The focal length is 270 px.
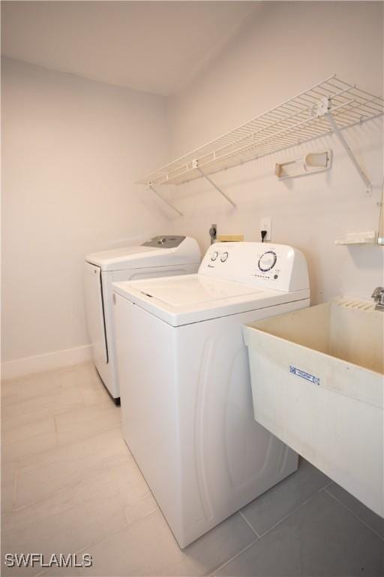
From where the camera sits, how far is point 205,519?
41.0 inches

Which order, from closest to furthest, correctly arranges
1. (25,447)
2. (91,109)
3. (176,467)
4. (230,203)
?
(176,467)
(25,447)
(230,203)
(91,109)

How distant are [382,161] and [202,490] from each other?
1438mm

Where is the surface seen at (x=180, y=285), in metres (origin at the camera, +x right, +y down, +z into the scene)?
(-0.06, -0.01, 1.32)

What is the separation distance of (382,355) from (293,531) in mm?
766

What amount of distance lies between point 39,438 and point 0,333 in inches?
40.2

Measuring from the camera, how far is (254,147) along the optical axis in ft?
4.95

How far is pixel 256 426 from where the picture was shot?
112 centimetres

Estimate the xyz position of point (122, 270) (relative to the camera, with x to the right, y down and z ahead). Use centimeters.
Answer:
(-44, -12, 174)

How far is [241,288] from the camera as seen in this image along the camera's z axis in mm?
1225

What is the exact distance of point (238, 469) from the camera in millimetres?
1104

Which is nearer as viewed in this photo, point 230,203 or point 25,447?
point 25,447

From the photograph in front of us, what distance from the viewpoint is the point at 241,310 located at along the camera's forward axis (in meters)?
0.98

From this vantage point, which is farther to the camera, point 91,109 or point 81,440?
point 91,109

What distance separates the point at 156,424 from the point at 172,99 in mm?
2677

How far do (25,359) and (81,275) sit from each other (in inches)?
33.4

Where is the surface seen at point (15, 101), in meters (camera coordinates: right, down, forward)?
(-1.33, -1.40, 2.04)

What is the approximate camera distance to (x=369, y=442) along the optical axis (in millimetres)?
646

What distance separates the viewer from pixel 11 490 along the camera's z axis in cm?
126

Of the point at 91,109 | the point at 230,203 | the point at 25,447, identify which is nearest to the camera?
the point at 25,447

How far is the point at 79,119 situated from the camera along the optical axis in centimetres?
227

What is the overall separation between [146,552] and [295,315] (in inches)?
41.5
